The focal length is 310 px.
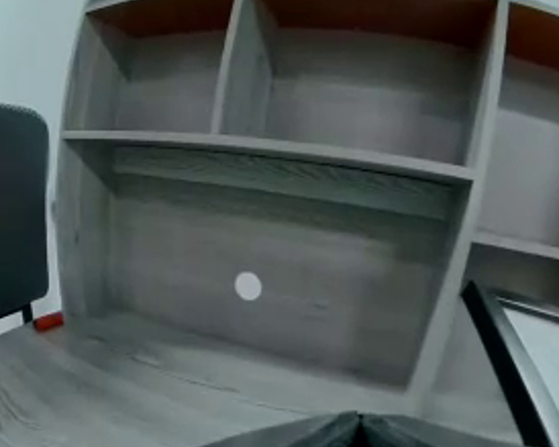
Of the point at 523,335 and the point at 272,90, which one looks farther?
the point at 272,90

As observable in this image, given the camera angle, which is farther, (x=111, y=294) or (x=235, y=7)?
(x=111, y=294)

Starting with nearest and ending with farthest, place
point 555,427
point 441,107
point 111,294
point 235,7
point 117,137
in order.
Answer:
1. point 555,427
2. point 235,7
3. point 441,107
4. point 117,137
5. point 111,294

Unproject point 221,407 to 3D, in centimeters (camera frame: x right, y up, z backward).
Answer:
(-8.6, -23.9, -37.2)

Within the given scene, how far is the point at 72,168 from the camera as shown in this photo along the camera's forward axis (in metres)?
0.513

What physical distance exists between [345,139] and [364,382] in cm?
38.4

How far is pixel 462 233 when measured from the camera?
0.948 ft

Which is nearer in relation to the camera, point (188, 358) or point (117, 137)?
point (117, 137)

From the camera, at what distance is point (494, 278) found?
0.383 metres

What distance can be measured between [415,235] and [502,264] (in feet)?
0.474

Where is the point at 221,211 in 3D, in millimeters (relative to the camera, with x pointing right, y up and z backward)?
(-98, 21, -533)

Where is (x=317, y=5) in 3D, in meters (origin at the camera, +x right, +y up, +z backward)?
(0.038, 0.299, -0.383)

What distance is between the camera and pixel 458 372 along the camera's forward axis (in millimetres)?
407

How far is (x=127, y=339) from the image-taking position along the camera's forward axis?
1.696ft

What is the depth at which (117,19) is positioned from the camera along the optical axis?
48.4 centimetres

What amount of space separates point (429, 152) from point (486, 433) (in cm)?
41.9

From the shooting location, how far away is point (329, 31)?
44.6 cm

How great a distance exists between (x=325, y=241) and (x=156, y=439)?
352 mm

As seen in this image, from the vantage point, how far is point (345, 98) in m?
0.448

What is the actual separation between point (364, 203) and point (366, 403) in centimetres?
29.7

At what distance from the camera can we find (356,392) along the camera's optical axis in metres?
0.411

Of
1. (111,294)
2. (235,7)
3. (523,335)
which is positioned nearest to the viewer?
(523,335)

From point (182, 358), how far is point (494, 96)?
1.854 feet
